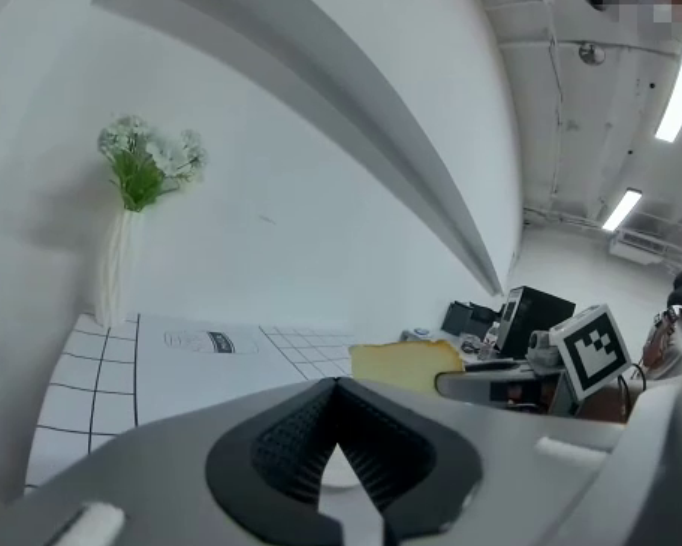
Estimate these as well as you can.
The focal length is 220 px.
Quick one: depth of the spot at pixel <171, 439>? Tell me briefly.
Around 51 millimeters.
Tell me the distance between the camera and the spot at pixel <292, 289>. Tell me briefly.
About 617 millimeters.
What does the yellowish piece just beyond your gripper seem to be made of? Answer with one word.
Bread
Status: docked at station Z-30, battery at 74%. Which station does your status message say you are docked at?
Station Z-30
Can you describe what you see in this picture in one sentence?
Past my dark gripper fingers there is a white vase of white flowers against a white wall, a yellowish object that looks like a slice of bread, and a cluttered area with a black-and-white marker on the right.
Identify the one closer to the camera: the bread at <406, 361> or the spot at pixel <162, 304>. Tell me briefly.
The bread at <406, 361>, it seems.
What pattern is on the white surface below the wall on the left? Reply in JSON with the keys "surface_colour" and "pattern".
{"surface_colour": "white", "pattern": "grid of black lines"}
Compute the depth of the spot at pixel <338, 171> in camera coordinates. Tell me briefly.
About 613 millimeters from the camera.
